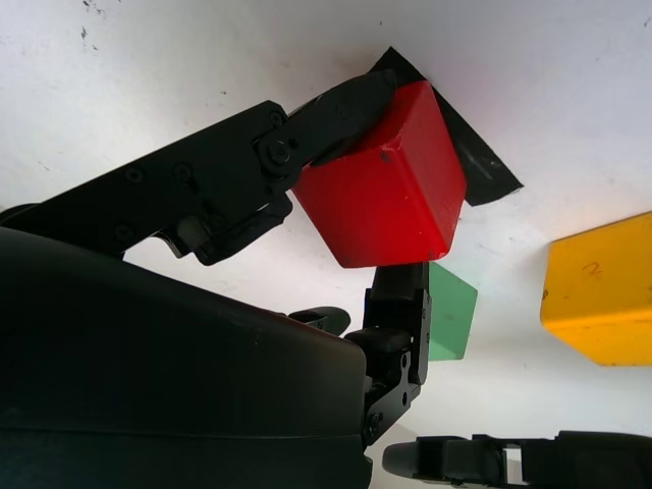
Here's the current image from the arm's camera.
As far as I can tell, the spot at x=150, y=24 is one hundred seventy-five millimetres from the camera.
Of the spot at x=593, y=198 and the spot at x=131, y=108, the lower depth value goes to the spot at x=593, y=198.
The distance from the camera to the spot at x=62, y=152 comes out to three hundred fifteen millimetres.
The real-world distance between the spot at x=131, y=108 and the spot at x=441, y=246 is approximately two hundred four millimetres.
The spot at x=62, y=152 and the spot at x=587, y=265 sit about three hundred sixty-six millimetres from each other.
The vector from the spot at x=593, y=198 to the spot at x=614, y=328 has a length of fifty-six millimetres.
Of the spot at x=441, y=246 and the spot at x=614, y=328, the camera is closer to the spot at x=441, y=246.
